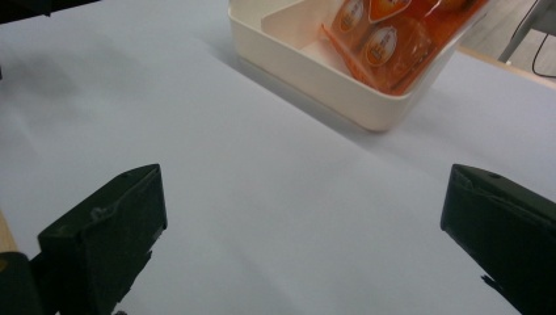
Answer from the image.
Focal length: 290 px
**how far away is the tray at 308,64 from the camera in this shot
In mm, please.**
272 millimetres

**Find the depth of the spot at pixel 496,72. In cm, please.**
35.7 centimetres

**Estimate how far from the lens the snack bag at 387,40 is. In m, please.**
0.264 metres

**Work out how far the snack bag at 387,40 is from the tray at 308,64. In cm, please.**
7.6 centimetres

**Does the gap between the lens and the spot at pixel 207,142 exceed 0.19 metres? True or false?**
true

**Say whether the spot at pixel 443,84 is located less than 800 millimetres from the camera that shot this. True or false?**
true

